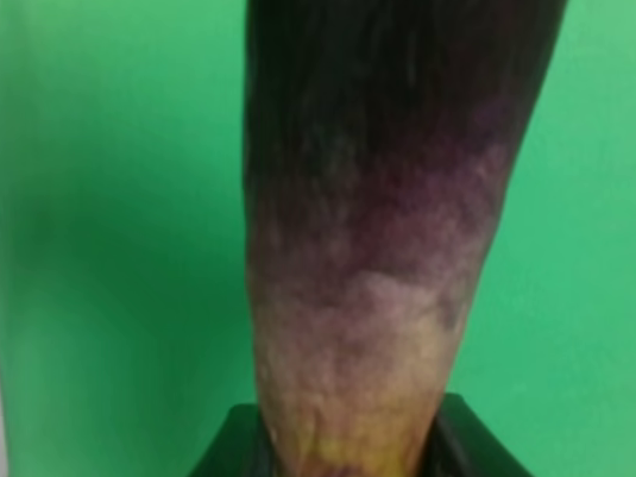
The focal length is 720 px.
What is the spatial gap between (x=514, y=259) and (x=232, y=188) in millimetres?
134

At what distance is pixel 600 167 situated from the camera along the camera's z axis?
340 millimetres

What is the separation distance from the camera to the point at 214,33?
1.035 ft

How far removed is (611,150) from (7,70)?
0.886 ft

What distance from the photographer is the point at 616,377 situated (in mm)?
347

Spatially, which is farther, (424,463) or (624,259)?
(624,259)

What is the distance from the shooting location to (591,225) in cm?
34.1

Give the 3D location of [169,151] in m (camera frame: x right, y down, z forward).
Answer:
(-0.065, -0.038, 0.317)

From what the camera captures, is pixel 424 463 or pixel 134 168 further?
pixel 134 168

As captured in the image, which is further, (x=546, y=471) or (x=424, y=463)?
(x=546, y=471)

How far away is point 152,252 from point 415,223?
0.25 m

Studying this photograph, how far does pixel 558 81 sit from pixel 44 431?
0.914ft

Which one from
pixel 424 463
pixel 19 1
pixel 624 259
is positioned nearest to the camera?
pixel 424 463

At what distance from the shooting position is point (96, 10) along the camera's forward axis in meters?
0.31

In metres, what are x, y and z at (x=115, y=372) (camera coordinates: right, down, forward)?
(-0.089, 0.059, 0.320)

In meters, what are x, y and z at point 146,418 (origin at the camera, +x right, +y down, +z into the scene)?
(-0.076, 0.080, 0.322)

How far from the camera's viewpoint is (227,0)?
31.5 centimetres

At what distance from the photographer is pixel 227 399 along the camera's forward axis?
0.33m

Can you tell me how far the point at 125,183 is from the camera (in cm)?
31.6

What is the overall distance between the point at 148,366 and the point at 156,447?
0.04 m

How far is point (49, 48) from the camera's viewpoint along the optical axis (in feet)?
1.01

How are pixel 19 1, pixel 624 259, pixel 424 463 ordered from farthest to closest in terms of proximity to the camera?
pixel 624 259
pixel 19 1
pixel 424 463

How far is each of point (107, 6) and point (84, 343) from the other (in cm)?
14.4
